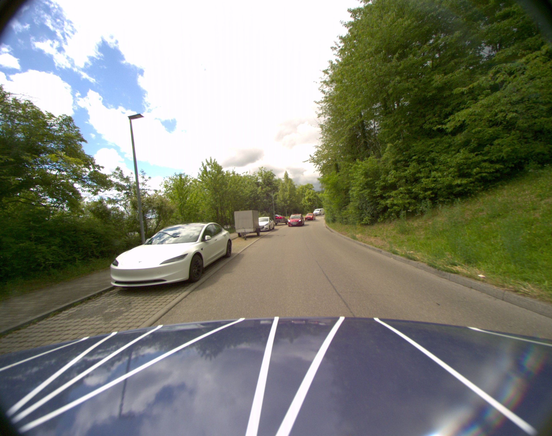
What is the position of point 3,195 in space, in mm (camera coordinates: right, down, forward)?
(-8149, -721, 5772)

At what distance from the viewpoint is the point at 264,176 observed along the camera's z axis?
41.5 metres

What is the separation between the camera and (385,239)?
8.47m

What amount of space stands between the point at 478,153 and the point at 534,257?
522 cm

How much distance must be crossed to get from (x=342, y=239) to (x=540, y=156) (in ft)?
27.4

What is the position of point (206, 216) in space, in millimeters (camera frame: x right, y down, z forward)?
(-6531, -359, 18025)

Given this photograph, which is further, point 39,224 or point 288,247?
point 288,247

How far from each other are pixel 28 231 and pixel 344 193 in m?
17.4

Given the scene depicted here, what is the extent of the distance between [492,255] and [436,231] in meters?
2.18

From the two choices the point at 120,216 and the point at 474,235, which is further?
the point at 120,216

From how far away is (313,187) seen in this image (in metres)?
71.6

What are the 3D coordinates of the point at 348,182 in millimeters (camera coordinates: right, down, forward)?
(5406, -2886, 14739)

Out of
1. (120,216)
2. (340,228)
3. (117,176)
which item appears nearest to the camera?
(120,216)

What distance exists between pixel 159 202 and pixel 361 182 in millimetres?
10767

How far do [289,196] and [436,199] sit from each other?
27878mm

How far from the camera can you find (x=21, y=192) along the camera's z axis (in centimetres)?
617

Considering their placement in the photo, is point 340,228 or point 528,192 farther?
point 340,228

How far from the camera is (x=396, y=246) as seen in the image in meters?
7.40

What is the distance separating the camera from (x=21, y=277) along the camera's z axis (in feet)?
16.5

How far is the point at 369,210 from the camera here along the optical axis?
1105cm

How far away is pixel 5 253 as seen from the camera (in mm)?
4757

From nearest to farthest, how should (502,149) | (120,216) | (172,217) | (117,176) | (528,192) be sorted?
(528,192) < (502,149) < (120,216) < (117,176) < (172,217)

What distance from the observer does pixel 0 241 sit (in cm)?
464
